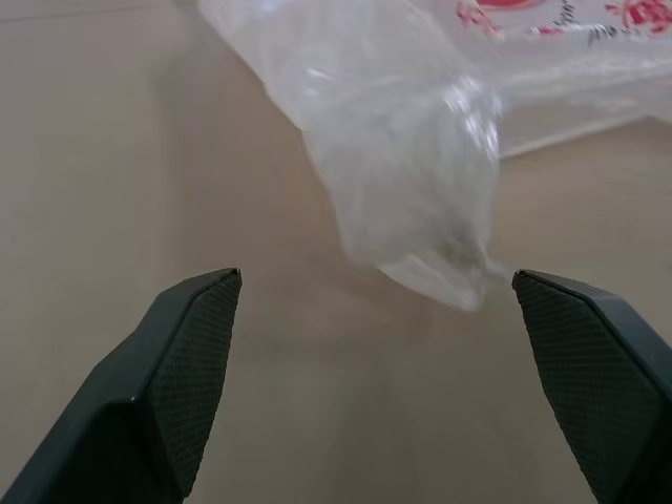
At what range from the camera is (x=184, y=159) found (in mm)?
167

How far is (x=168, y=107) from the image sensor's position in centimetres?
18.8

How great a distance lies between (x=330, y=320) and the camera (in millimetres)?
118

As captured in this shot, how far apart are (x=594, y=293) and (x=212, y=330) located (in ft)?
0.241

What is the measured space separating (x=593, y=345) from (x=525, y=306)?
0.026 metres

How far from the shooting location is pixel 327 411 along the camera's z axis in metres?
0.097

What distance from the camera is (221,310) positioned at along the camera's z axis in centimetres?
8.7

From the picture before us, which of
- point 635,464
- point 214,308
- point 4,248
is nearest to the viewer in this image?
point 635,464

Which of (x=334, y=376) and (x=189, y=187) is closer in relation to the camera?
(x=334, y=376)

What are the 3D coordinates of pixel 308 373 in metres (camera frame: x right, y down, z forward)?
(-0.007, 0.030, 0.105)

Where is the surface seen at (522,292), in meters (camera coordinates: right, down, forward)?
(0.043, 0.009, 0.097)

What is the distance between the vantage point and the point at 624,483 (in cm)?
6.2

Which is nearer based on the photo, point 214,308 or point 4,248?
point 214,308

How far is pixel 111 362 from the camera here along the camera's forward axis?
6.0 centimetres

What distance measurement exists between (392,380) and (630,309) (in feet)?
0.181

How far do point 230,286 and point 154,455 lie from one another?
4.0 cm

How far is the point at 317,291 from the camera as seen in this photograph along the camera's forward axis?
12.3 cm

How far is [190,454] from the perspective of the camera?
0.069m

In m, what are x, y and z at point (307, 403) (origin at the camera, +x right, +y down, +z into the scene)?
(-0.007, 0.035, 0.097)

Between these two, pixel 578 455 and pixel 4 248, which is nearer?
pixel 578 455

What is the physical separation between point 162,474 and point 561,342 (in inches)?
2.92

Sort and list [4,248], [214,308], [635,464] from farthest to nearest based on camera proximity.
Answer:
[4,248] > [214,308] > [635,464]

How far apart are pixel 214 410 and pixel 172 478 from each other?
1.5 cm
